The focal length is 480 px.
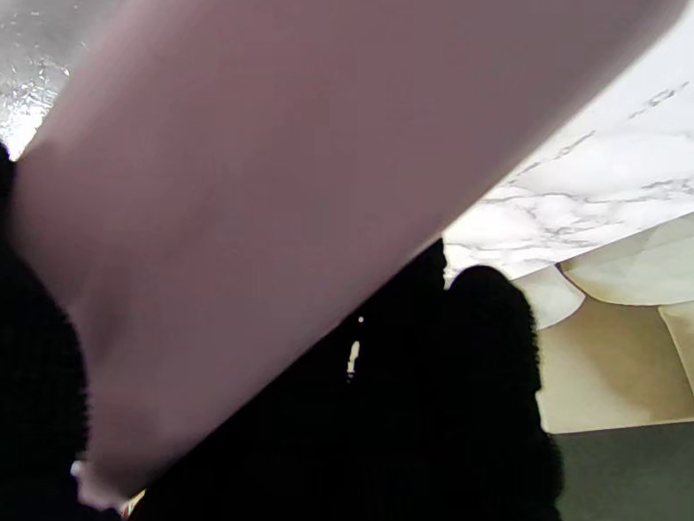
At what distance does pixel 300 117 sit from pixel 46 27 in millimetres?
167

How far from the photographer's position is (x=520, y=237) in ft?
1.28

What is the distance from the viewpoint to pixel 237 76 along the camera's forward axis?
0.250 ft

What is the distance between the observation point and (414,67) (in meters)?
0.08

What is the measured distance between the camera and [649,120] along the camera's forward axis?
0.922 feet

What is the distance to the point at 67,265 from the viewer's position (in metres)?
0.08

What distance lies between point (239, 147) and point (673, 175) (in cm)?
33.1

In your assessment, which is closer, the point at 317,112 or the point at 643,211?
the point at 317,112

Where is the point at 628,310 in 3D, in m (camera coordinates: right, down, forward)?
(0.276, 0.052, 0.534)

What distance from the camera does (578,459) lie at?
0.51 m

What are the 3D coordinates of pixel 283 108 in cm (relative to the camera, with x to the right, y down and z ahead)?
(-1.1, -2.4, 7.9)

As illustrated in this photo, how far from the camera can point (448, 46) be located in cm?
8.0

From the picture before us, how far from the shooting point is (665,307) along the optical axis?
1.679 ft

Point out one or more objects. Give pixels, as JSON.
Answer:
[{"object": "pink thermos", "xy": [273, 186]}]

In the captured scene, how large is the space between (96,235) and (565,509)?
556mm

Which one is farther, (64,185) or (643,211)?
(643,211)

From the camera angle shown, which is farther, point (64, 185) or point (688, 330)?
point (688, 330)
